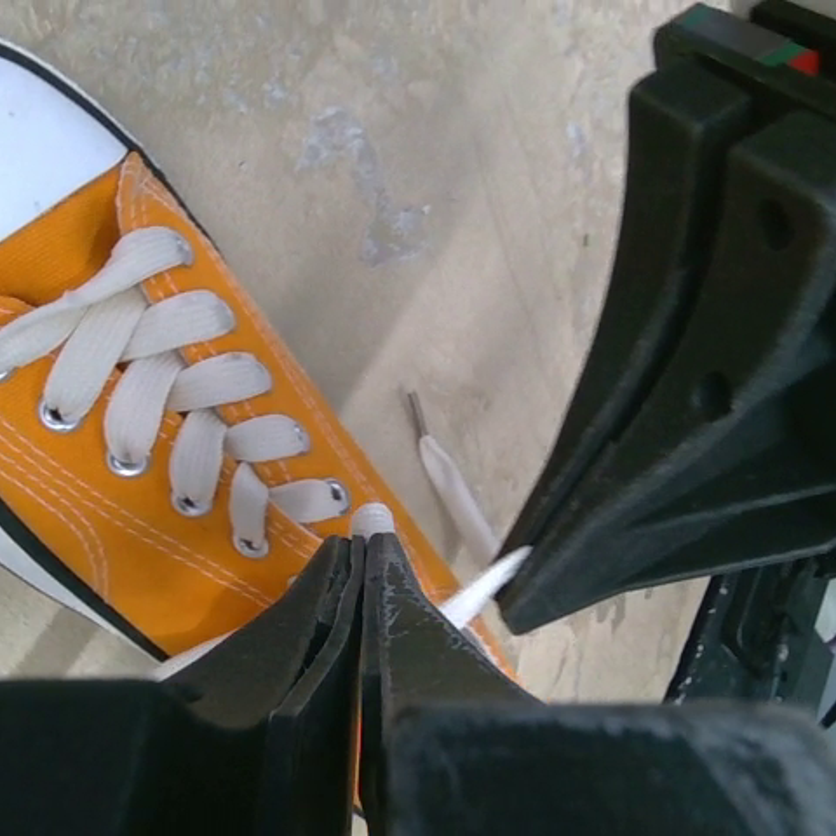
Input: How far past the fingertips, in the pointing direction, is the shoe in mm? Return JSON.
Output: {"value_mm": 29}
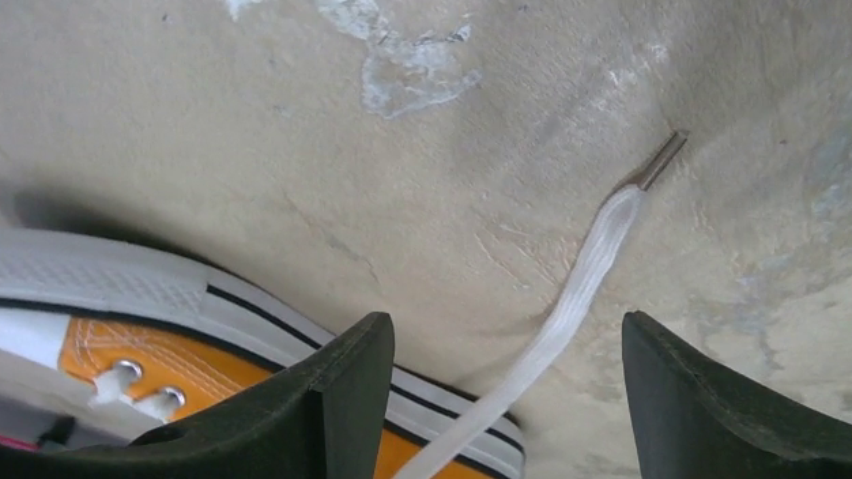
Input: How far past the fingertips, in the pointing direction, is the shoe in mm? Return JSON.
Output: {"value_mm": 30}
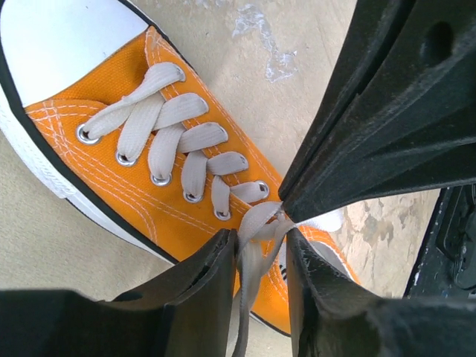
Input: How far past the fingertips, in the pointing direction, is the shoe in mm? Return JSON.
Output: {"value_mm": 26}
